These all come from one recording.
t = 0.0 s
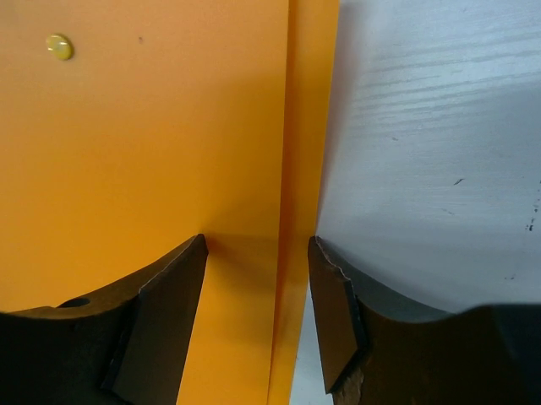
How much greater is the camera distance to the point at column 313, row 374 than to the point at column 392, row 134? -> 45 mm.
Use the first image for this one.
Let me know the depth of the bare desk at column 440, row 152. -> 113 mm.
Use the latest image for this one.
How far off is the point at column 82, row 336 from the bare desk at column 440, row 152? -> 114 mm.
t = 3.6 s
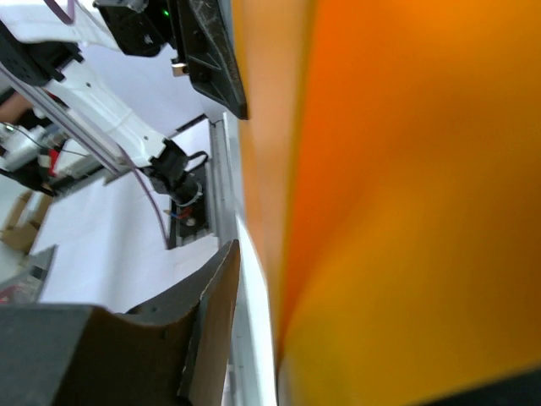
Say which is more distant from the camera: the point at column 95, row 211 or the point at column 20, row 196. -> The point at column 20, row 196.
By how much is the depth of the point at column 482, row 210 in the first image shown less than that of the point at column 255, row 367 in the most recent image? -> 337 mm.
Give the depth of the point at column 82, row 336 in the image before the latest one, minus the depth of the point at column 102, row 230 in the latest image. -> -790 mm.
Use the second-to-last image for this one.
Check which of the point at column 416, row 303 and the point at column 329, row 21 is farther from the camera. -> The point at column 329, row 21.
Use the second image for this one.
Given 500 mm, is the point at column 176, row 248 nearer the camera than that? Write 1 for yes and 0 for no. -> 0
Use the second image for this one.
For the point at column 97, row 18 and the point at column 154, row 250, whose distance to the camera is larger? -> The point at column 154, row 250.
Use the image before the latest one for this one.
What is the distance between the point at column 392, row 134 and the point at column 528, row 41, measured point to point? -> 45 mm.
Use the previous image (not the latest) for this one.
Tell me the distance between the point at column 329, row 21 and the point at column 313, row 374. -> 157 mm.
